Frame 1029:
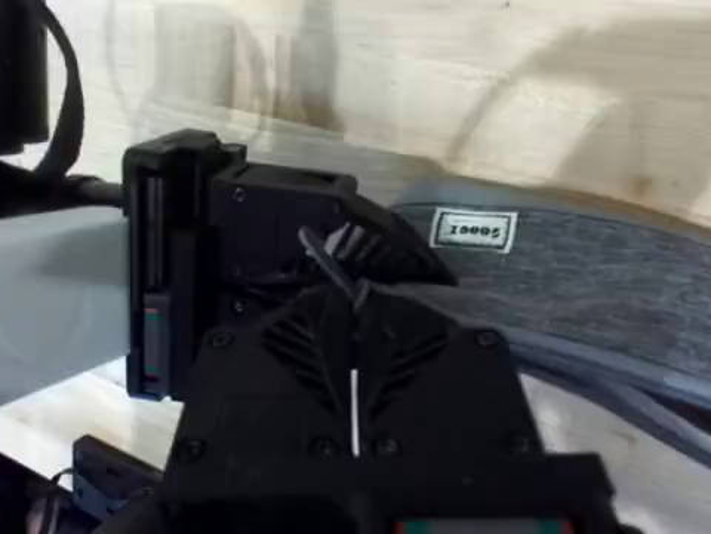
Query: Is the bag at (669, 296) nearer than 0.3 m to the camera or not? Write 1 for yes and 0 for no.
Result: 1
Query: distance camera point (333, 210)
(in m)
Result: around 0.198 m
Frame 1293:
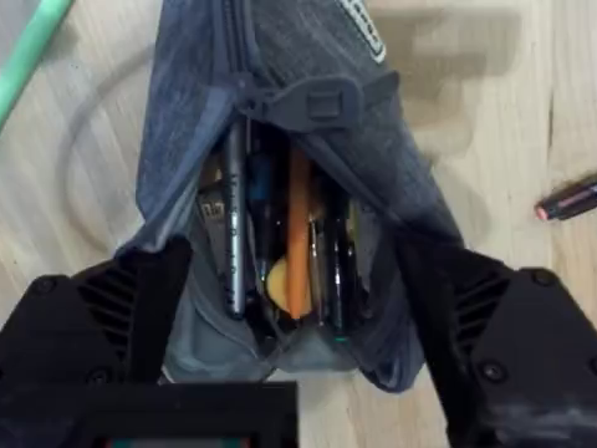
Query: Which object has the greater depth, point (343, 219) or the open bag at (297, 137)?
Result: point (343, 219)
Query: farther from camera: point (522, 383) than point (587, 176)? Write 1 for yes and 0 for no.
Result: 0
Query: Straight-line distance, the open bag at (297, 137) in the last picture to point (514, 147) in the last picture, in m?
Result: around 0.129 m
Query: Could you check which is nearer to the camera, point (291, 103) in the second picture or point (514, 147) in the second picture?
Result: point (291, 103) in the second picture
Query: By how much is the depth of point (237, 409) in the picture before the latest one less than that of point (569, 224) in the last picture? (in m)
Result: 0.140 m
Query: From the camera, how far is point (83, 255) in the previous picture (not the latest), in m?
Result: around 0.181 m
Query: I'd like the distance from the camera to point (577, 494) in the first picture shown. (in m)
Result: around 0.097 m
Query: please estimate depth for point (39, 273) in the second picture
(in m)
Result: around 0.273 m
